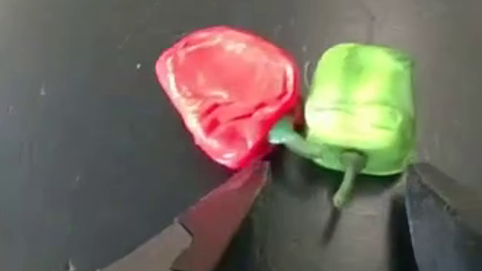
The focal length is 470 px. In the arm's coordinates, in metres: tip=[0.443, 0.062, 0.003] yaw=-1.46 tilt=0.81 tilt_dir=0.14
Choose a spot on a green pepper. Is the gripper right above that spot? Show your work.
Green pepper: at (361, 107)
Going straight down, the gripper lands at: (345, 187)
Offset right in the image ≈ 0.004 m
Offset up in the image ≈ 0.014 m
Image right, in the arm's axes = (cos(yaw), sin(yaw)) = (cos(-1.46), sin(-1.46)) = (0.111, -0.994)
Image up, in the arm's axes = (-sin(yaw), cos(yaw)) = (0.994, 0.111)
Move = offset right × image right + offset up × image up = 0.004 × (0.111, -0.994) + 0.014 × (0.994, 0.111) = (0.014, -0.002) m
Target = tip + move = (0.443, 0.062) + (0.014, -0.002) = (0.457, 0.060) m
Distance to move = √(0.014² + (-0.002)²) = 0.014 m
Lined up (within 0.02 m)? 0.014 < 0.02, so yes
